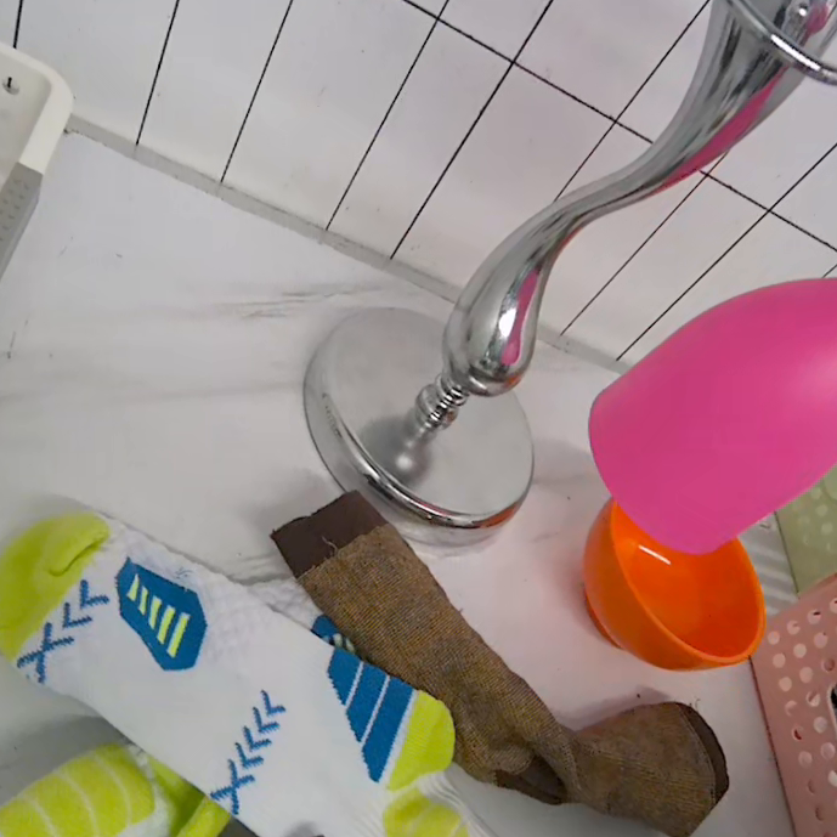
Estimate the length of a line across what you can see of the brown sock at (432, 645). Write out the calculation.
Physical span ≈ 25.4 cm
Edges: (276, 544), (702, 819)
Span in the image = √((702 - 276)² + (819 - 544)²) = 507 px
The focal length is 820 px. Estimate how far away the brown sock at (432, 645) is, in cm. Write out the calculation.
Distance from the camera = focal length · physical span / span in the image = 820 · 25.4 / 507 = 41.1 cm
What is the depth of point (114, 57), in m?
0.49
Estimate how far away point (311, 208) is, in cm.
57.2
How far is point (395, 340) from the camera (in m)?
0.49
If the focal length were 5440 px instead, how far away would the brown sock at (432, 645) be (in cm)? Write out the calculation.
Distance from the camera = focal length · physical span / span in the image = 5440 · 25.4 / 507 = 272.5 cm
